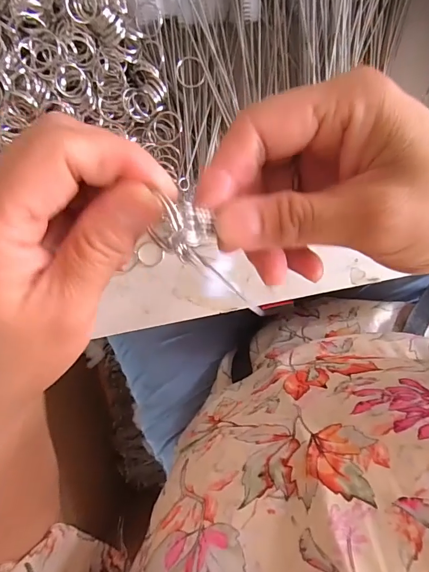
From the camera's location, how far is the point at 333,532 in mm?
170

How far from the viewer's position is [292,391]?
270mm

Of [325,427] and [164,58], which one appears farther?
[164,58]

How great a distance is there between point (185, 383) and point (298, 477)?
0.237 metres

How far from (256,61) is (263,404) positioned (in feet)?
0.878

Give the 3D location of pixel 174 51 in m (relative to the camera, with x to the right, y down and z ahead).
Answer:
(-0.033, -0.195, 0.325)

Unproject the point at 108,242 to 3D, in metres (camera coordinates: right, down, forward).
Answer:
(-0.036, -0.015, 0.135)

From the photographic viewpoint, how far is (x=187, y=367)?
42.8 cm

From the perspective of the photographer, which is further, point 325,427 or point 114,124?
point 114,124

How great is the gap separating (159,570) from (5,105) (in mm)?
347

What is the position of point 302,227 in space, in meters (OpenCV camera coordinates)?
(0.031, -0.021, 0.138)

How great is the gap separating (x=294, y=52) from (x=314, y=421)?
27.3 cm

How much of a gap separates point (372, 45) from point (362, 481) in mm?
315

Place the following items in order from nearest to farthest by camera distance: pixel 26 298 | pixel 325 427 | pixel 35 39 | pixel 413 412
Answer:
pixel 26 298, pixel 413 412, pixel 325 427, pixel 35 39

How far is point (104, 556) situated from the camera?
290 millimetres

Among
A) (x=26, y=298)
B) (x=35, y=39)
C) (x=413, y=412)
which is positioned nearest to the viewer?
(x=26, y=298)

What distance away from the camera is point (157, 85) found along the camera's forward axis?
1.069 feet

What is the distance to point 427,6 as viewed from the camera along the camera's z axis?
32.5 centimetres

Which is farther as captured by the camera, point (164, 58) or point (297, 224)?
point (164, 58)

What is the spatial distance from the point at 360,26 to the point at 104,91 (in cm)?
21.1

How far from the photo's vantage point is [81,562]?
0.269 m

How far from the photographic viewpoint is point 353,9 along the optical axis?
29.0cm

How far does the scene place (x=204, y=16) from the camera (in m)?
0.314
